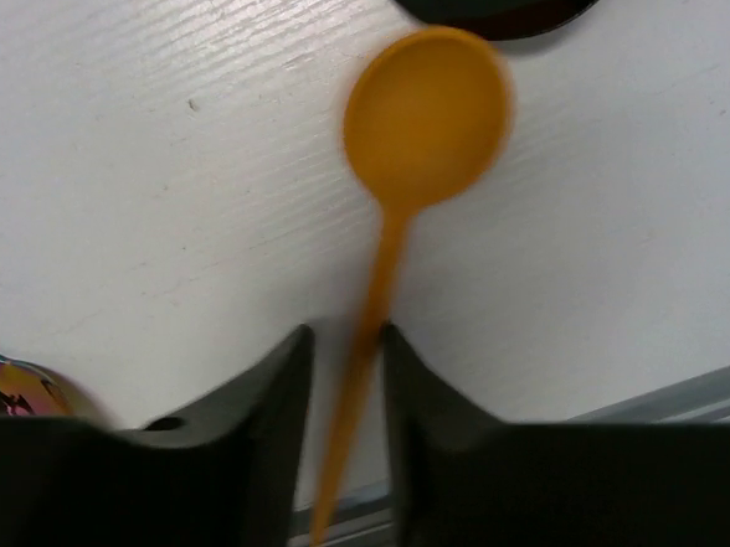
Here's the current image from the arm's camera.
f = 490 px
depth of the spot at pixel [16, 42] - 12.4 cm
the spot at pixel [349, 284] depth value - 14.4 cm
the spot at pixel [512, 445] depth value - 3.2 cm
the spot at pixel [474, 14] to the spot at pixel [247, 404] straight line - 9.6 cm
